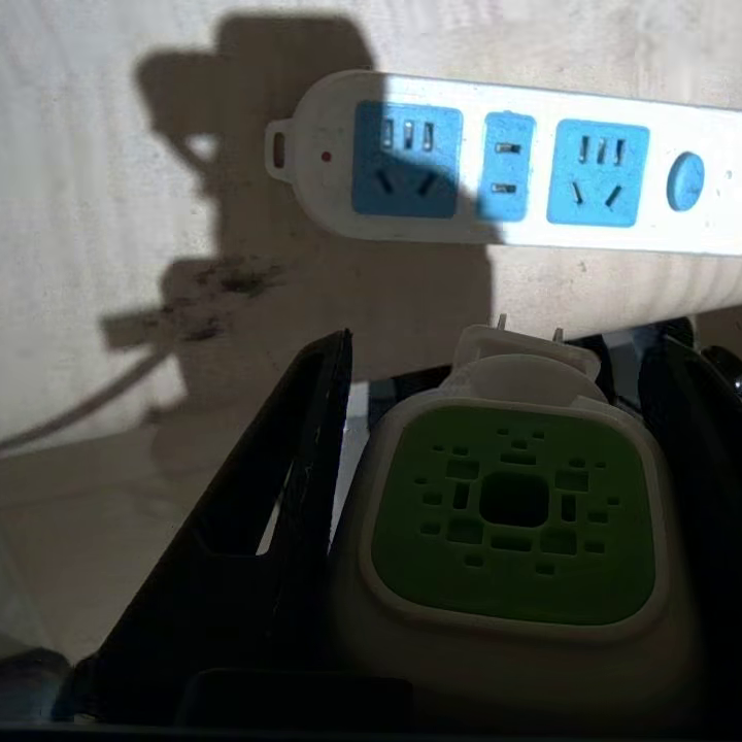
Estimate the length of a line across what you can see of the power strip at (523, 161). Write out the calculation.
True size ≈ 5.1 cm
Endpoints: (515, 245), (531, 89)
Size in the image = √((531 - 515)² + (245 - 89)²) = 157 px
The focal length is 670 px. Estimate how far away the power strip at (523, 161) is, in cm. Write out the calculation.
Distance = focal length · true size / size in the image = 670 · 5.1 / 157 = 21.8 cm
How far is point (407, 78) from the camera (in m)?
0.211
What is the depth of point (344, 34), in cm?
22.8
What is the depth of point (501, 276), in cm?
27.0
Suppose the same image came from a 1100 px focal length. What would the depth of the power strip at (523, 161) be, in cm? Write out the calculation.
Distance = focal length · true size / size in the image = 1100 · 5.1 / 157 = 35.7 cm
